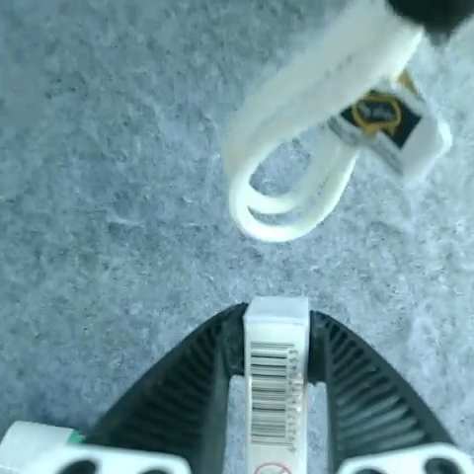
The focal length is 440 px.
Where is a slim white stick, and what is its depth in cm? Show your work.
Pixel: (274, 385)
Endpoints: (247, 385), (306, 385)
Span in the image = 306 - 247 = 59 px
True span ≈ 1.5 cm
Distance from the camera = focal length × true span / span in the image = 440 × 1.5 / 59 = 11.2 cm
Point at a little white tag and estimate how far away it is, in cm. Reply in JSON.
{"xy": [391, 123], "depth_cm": 9.8}
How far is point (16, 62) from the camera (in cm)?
17.4
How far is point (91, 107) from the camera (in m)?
0.179
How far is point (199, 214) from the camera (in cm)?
18.8
